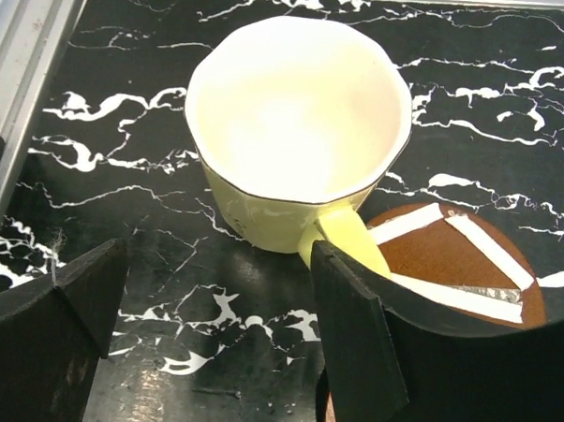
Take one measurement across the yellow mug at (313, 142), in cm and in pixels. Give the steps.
Physical size ≈ 7.5 cm
Opposite edges: (188, 124), (398, 155)
Apparent size = √((398 - 188)² + (155 - 124)²) = 212 px
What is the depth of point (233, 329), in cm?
23.1
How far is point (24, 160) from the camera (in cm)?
28.2
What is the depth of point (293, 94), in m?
0.173
